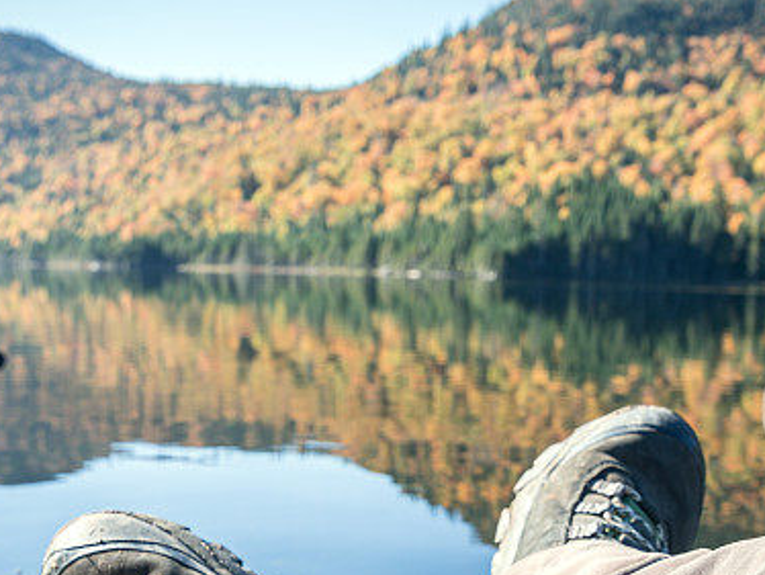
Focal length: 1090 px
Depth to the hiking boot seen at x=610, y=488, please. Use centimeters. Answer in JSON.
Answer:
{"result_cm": 53.5}
